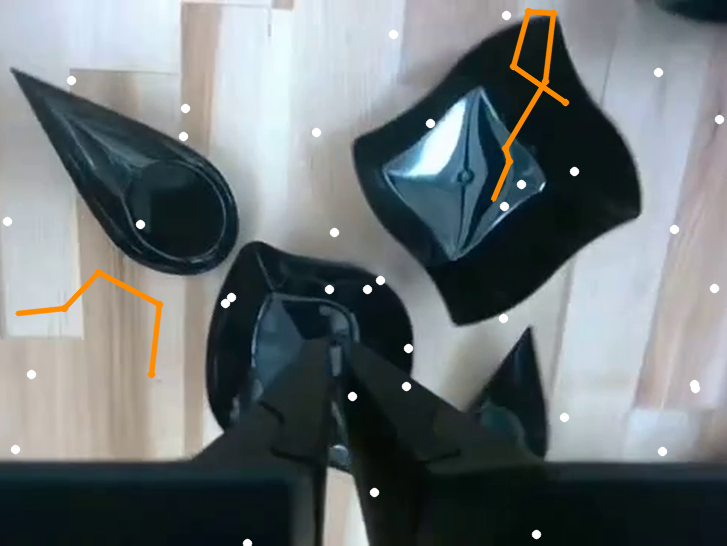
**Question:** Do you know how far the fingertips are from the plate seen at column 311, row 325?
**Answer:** Roughly 3.2 in.

